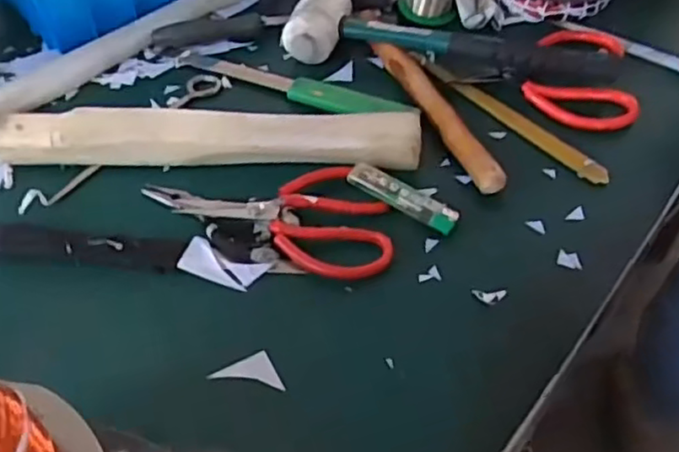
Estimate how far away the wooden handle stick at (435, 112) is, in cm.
55.2
